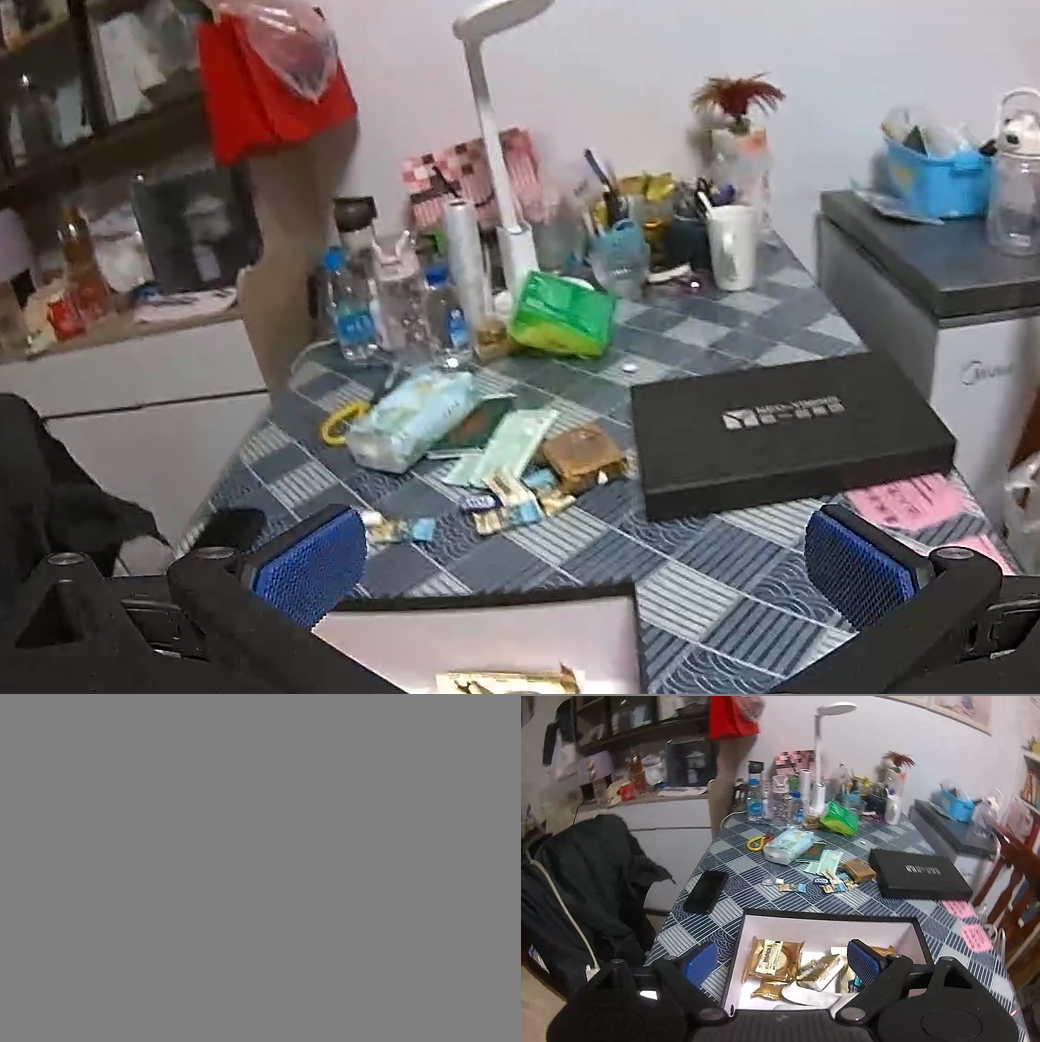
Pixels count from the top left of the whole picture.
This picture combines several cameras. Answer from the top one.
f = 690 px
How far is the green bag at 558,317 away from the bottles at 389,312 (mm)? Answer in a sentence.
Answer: Between the green bag at 558,317 and the bottles at 389,312, the distance is 277 millimeters.
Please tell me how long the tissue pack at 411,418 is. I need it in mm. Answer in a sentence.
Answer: The longest visible dimension of the tissue pack at 411,418 is 174 millimeters.
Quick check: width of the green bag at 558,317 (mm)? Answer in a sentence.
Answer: The real-world width of the green bag at 558,317 is close to 140 millimeters.
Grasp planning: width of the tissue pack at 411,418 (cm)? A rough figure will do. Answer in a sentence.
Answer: The width across the tissue pack at 411,418 works out to 9 centimeters.
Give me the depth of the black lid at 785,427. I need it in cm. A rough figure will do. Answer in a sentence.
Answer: The black lid at 785,427 has a depth from the camera of 68 centimeters.
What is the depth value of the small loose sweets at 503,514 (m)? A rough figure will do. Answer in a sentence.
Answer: The small loose sweets at 503,514 sits 0.67 meters from the camera.
